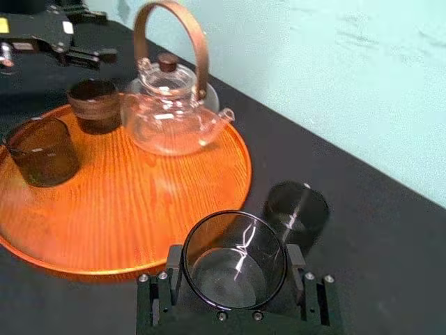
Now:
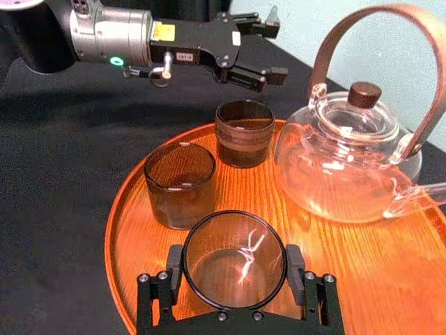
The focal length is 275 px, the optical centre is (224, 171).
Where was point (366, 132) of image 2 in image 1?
[175, 89]
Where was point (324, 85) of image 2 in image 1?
[146, 59]
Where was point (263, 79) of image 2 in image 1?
[96, 59]
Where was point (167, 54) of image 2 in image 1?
[4, 44]
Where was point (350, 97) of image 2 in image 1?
[159, 66]
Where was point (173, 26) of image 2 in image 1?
[5, 19]
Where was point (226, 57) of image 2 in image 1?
[60, 44]
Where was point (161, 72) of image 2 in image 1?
[2, 61]
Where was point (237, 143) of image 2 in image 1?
[90, 113]
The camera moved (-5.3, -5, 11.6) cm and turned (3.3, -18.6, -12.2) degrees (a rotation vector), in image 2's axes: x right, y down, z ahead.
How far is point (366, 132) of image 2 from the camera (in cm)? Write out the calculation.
Same point in image 1: (175, 89)
Lens distortion: small
Without the rotation = (175, 89) rotated by (-3.3, 18.6, 12.2) degrees = (281, 107)
Disparity in x = 281 - 366 = -85 px
Pixels from centre = 281 - 224 = 57 px
Depth = (focal length * move right - pixels from centre * move ahead) / disparity = (275 * (-5.3) - 57 * 11.6) / (-85) = (-1457.5 - 661.2) / (-85) = -2118.7 / (-85) = 24.9 cm
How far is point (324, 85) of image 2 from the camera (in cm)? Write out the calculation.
Same point in image 1: (146, 59)
Lens distortion: small
Without the rotation = (146, 59) rotated by (-3.3, 18.6, 12.2) degrees = (260, 76)
Disparity in x = 260 - 324 = -64 px
Pixels from centre = 260 - 224 = 36 px
Depth = (focal length * move right - pixels from centre * move ahead) / disparity = (275 * (-5.3) - 36 * 11.6) / (-64) = (-1457.5 - 417.6) / (-64) = -1875.1 / (-64) = 29.3 cm
